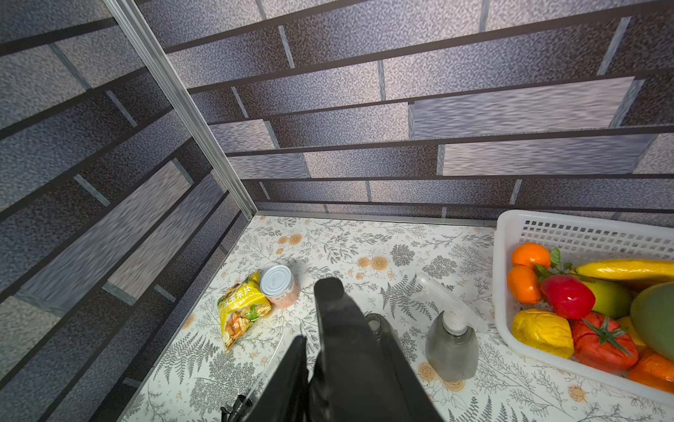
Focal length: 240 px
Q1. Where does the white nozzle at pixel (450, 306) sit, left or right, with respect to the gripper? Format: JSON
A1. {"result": "right"}

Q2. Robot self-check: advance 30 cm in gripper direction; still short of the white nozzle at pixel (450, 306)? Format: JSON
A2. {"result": false}

